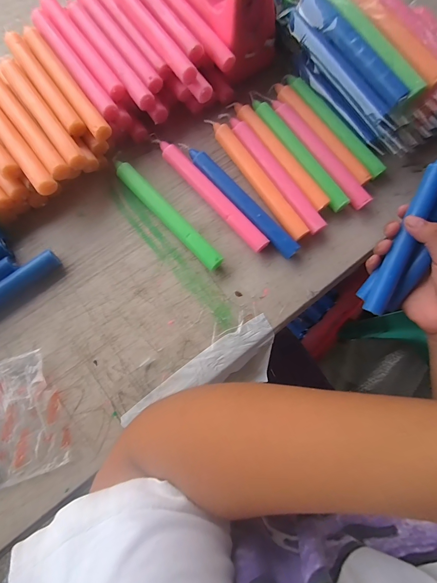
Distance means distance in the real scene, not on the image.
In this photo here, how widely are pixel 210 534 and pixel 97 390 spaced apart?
0.579 feet

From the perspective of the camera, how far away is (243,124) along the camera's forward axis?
1.152 feet

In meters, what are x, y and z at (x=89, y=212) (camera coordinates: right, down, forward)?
(-0.145, -0.089, 0.343)

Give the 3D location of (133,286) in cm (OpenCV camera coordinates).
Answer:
(-9.0, -0.5, 32.2)

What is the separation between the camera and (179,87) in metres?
0.34

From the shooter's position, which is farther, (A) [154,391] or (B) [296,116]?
(B) [296,116]

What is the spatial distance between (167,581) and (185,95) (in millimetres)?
411

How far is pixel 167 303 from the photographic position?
0.32 meters

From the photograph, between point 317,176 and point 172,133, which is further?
point 172,133

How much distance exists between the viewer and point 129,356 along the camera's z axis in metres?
0.30

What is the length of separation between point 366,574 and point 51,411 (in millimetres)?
267

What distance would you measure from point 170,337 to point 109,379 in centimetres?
7.1

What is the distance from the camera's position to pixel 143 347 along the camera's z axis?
0.31 m

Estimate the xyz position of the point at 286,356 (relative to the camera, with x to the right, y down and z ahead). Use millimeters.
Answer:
(109, 106, 491)

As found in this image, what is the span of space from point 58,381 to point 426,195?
39.2cm

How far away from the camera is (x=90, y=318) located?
313 millimetres

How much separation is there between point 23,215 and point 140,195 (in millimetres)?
130

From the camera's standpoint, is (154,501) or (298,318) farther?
(298,318)

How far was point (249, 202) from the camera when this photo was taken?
33.2cm

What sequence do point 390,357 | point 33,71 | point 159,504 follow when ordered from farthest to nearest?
point 390,357
point 33,71
point 159,504

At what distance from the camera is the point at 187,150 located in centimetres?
35.1

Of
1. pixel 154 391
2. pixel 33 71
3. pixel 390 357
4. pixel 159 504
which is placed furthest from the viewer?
pixel 390 357

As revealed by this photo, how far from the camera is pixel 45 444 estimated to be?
27.8cm
